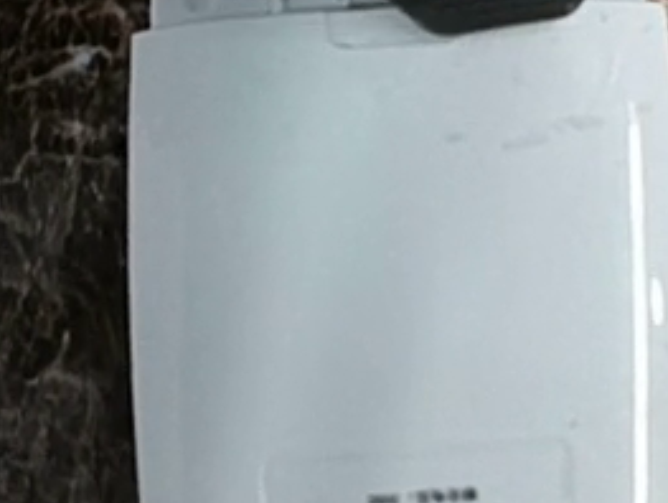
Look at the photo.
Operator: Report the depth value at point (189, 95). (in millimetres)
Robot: 84 millimetres, roughly.
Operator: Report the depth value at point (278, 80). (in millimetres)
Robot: 83 millimetres, roughly.
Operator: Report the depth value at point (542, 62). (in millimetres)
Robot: 80 millimetres, roughly.
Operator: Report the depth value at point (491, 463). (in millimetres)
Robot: 78 millimetres, roughly.
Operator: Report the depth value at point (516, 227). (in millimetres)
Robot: 79 millimetres, roughly.
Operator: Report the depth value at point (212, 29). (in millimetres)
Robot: 85 millimetres, roughly.
